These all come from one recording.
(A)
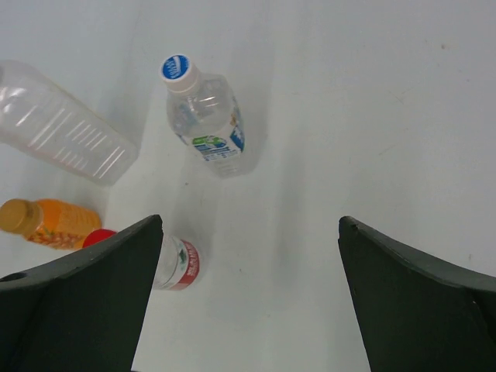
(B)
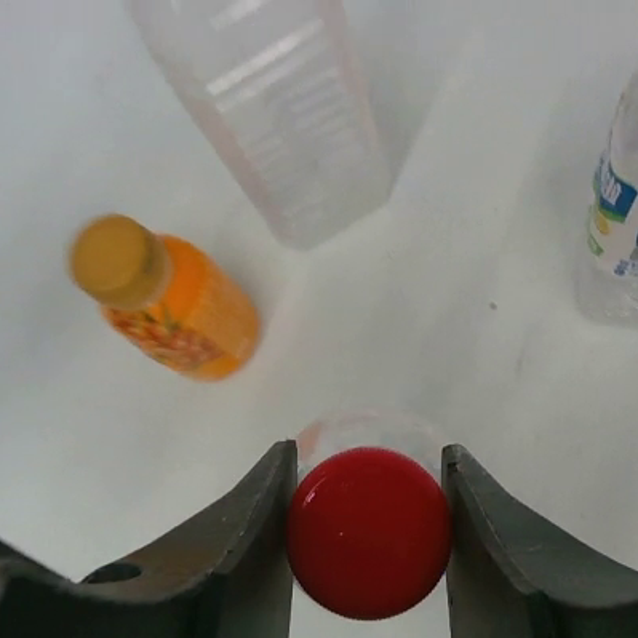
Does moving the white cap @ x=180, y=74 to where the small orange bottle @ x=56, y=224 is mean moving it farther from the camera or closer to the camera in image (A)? Farther.
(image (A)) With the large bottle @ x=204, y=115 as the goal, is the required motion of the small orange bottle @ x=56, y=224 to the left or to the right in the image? Right.
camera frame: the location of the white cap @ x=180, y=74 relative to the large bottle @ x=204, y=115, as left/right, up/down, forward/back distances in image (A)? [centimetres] 1.4 cm left, 2.6 cm up, 3.6 cm back.
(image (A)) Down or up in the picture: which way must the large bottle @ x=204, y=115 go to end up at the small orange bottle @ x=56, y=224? Down.
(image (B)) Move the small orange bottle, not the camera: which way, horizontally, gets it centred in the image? Right.
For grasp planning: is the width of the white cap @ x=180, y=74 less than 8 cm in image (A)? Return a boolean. True
